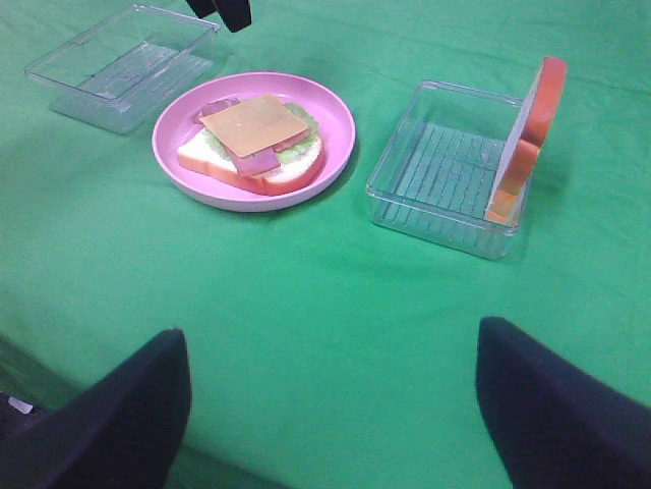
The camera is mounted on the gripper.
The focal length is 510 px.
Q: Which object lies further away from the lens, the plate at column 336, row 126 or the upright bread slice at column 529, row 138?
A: plate
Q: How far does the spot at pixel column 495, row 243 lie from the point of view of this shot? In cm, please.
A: 43.7
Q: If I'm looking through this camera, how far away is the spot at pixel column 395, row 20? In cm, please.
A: 73.5
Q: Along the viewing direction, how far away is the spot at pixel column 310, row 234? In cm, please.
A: 46.6
